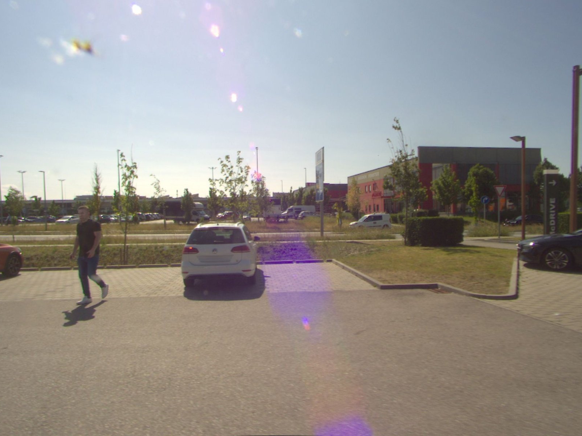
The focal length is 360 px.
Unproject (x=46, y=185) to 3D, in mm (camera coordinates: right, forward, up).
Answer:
(-30480, 43349, 3962)

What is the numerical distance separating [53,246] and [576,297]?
2305cm

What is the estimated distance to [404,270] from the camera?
1009cm

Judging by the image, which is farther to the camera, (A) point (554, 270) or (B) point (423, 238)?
(B) point (423, 238)

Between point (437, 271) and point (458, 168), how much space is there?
5708cm

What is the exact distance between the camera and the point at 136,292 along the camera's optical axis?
789 centimetres

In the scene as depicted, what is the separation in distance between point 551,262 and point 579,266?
0.62 metres

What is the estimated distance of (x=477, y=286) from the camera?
785 centimetres

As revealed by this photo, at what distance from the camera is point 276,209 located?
172 ft

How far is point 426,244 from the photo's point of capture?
17922 millimetres

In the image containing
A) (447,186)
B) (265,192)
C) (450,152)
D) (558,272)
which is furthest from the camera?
(450,152)

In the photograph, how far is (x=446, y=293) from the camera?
7569 mm

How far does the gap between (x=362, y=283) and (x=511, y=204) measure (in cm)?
6881

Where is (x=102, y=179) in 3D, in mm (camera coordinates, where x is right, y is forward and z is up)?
(-13288, 24623, 2610)

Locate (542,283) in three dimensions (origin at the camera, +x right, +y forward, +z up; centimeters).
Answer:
(589, 862, -148)

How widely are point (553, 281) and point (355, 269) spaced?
15.6 feet

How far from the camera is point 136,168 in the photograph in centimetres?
1661

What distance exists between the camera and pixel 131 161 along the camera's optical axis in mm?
16414

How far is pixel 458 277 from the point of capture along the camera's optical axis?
8.84 meters

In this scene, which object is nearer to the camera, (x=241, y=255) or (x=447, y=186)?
(x=241, y=255)

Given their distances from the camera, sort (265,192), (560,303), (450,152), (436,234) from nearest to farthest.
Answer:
1. (560,303)
2. (436,234)
3. (265,192)
4. (450,152)

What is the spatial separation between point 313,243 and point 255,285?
40.9ft

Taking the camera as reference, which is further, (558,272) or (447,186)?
(447,186)
